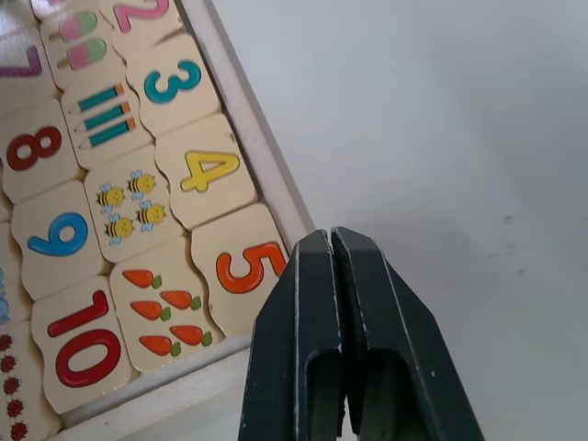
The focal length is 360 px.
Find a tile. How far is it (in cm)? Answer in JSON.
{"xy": [240, 254], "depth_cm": 11.3}
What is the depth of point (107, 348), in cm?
11.0
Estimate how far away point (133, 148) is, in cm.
12.5
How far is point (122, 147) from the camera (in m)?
0.125
